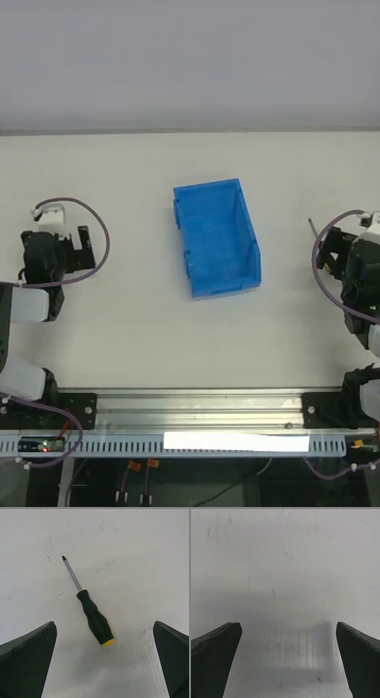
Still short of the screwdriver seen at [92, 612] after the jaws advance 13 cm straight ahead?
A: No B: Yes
A
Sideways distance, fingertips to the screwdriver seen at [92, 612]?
Left: 1.8 cm
